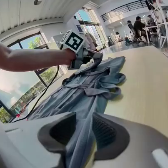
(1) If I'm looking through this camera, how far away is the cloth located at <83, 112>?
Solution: Around 0.185 m.
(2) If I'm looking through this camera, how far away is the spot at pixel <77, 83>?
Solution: Around 0.383 m.
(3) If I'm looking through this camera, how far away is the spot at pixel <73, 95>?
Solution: Around 0.299 m.
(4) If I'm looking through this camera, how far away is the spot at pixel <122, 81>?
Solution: Around 0.225 m.
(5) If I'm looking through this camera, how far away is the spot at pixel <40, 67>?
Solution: Around 0.214 m.
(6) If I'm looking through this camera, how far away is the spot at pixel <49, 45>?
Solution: Around 1.987 m.
